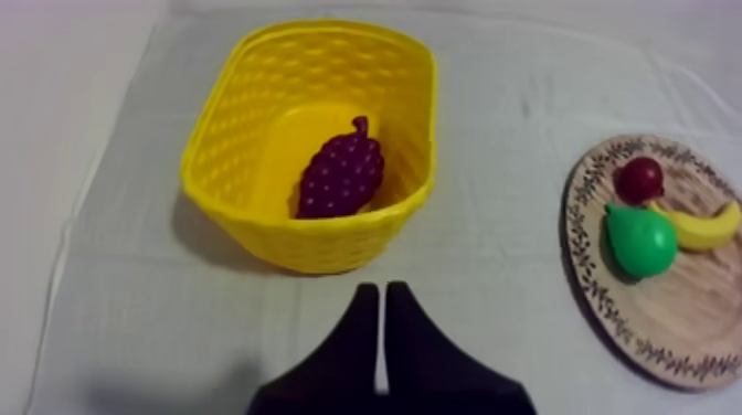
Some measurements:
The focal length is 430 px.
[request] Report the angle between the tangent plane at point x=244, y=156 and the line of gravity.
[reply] 15°.
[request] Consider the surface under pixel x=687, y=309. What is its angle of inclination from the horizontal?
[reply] 2°.
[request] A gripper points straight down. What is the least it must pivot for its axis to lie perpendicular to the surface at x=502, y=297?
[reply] 0°.
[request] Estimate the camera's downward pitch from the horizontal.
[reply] 59°.
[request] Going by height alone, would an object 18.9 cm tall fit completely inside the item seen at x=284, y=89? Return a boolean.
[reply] False
